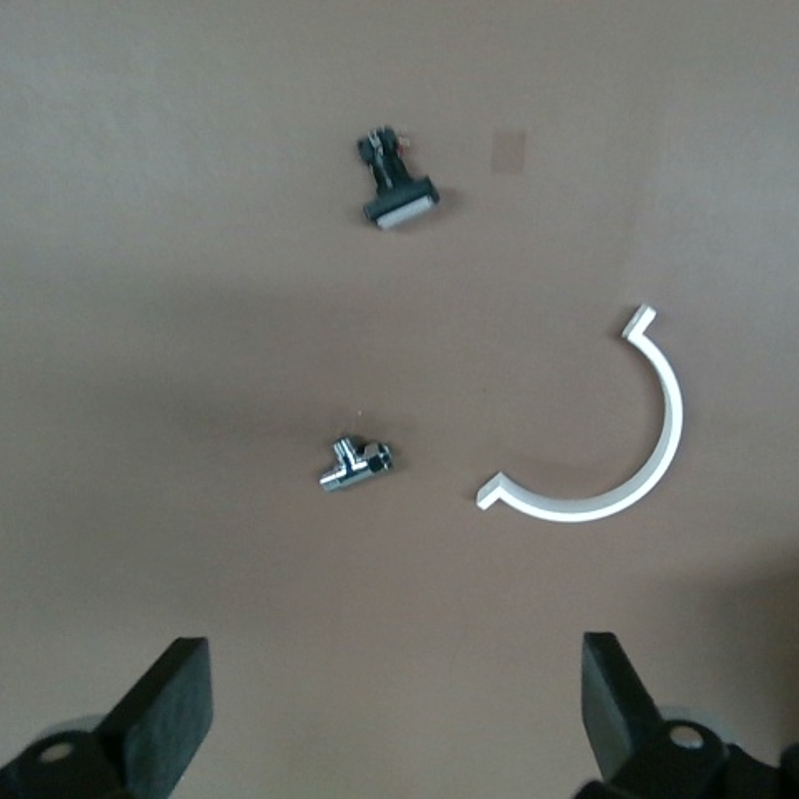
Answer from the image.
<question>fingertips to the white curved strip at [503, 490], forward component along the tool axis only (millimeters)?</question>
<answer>around 327 millimeters</answer>
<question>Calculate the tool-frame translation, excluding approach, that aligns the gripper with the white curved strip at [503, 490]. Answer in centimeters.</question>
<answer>5.8 centimeters right, then 3.0 centimeters down</answer>
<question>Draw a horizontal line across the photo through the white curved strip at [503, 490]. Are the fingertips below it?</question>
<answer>yes</answer>
